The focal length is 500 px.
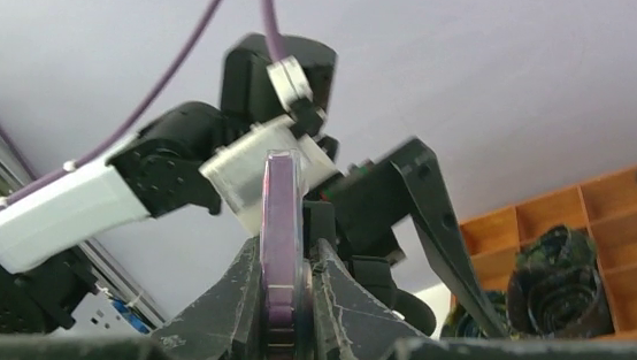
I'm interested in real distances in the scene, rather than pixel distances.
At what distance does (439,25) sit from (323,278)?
57.2cm

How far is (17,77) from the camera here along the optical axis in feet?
2.38

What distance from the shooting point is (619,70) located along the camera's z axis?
61.8 cm

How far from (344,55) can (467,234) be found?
1.048 feet

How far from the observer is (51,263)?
0.48 meters

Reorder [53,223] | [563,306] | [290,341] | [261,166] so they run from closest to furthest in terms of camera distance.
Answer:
[290,341] < [261,166] < [53,223] < [563,306]

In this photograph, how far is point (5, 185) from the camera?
787mm

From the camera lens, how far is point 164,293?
912 millimetres

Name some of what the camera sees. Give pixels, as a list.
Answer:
- phone [281, 213]

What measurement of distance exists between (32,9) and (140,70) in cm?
16.8

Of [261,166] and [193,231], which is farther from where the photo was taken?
[193,231]

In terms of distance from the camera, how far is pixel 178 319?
86 millimetres

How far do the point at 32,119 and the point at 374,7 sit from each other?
54.9 cm

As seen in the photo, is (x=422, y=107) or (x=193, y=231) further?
(x=193, y=231)

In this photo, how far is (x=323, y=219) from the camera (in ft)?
0.85

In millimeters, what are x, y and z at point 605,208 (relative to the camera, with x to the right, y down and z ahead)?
(362, 37, 643)

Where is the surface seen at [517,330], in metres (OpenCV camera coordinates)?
(0.204, 0.154, 0.514)

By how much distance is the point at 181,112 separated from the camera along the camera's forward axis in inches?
14.30
